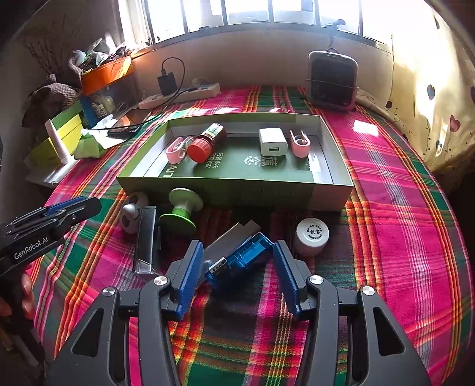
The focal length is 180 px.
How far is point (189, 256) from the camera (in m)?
0.10
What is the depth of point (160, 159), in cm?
24.7
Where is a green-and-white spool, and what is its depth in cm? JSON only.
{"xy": [180, 212], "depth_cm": 14.8}
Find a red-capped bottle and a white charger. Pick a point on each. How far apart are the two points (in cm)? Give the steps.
Red-capped bottle: at (205, 142), depth ≈ 21.1 cm
White charger: at (272, 142), depth ≈ 20.8 cm
Gap across the image ≈ 8.0 cm
Depth gap = 21.1 − 20.8 = 0.3 cm
Total distance = √(gap across the image² + depth gap²) = √(8.0² + 0.3²) = 8.0 cm
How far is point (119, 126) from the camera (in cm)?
33.4
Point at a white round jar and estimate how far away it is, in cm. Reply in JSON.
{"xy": [312, 235], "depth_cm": 12.7}
